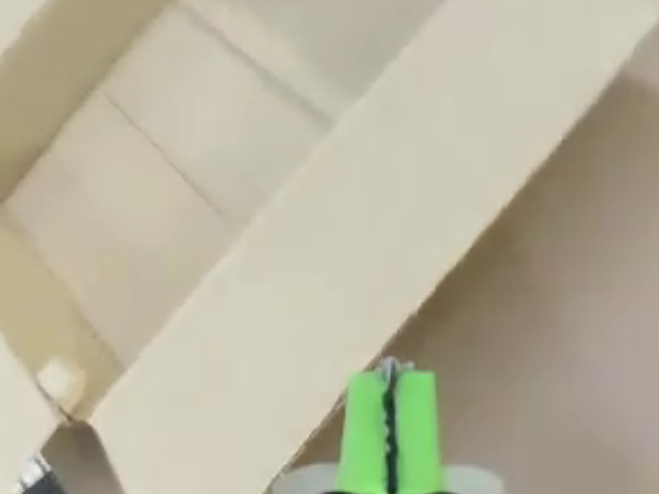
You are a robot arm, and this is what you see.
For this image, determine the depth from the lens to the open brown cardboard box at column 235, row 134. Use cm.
55.2 cm
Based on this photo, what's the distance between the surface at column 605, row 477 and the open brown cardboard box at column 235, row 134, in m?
0.328 m
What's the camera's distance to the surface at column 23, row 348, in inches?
17.9 in
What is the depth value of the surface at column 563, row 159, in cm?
46.8 cm
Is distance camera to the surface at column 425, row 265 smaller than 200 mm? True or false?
false
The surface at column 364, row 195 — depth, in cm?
38.1 cm
